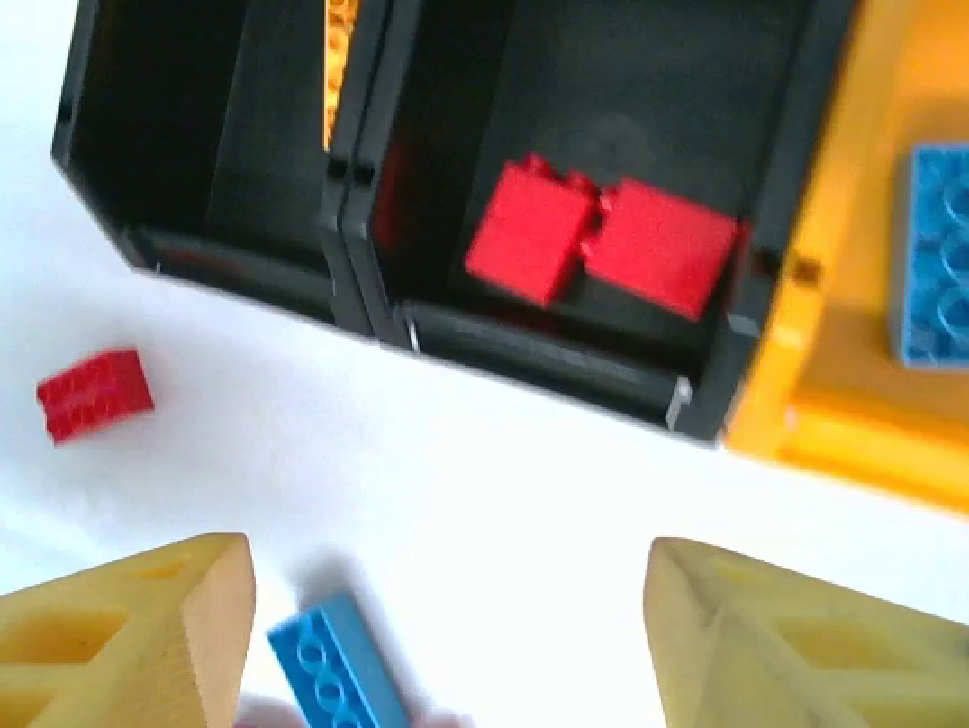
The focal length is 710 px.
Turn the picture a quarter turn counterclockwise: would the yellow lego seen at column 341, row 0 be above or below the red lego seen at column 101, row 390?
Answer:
Above
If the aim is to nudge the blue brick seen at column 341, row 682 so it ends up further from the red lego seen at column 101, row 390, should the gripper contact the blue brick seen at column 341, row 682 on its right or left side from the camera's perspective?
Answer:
Left
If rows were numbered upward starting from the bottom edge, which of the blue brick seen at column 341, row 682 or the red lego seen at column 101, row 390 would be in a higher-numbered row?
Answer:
The red lego
